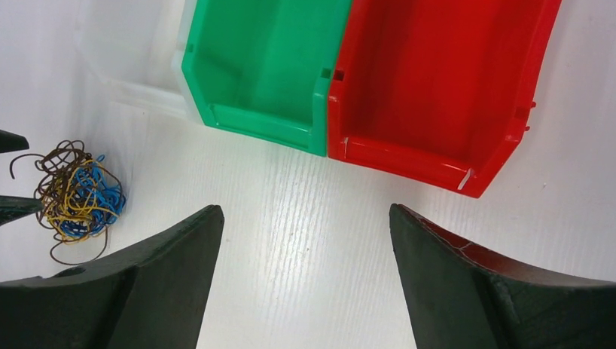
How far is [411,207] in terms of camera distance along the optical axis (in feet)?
0.927

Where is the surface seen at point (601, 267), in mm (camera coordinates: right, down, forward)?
(222, 70, 245)

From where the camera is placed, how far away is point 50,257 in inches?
15.80

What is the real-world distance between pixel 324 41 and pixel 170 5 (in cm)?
18.0

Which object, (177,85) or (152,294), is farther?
(177,85)

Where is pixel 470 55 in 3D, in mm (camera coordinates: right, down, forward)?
(134, -98, 267)

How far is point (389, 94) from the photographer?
0.285 m

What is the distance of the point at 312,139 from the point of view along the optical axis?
262 mm

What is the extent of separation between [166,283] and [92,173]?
0.322m

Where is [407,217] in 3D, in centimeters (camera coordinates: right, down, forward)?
(3.8, 1.6, 12.2)

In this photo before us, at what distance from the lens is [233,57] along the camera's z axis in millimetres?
297

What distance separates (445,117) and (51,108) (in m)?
0.453

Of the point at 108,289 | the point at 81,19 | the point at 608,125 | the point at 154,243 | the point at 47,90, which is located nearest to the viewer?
the point at 108,289

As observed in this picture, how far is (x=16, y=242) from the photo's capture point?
41.8cm

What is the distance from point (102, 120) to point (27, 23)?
176mm

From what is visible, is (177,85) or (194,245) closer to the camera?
(194,245)

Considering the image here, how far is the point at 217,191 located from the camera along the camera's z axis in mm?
335

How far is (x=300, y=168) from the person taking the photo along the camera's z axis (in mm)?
310

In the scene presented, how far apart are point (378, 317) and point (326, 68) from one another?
0.714 feet

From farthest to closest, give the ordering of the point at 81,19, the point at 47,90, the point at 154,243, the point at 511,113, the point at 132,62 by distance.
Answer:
the point at 47,90 > the point at 132,62 > the point at 81,19 > the point at 511,113 > the point at 154,243

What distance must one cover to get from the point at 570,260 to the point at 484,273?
0.247 m

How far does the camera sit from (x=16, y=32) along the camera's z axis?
1.360ft
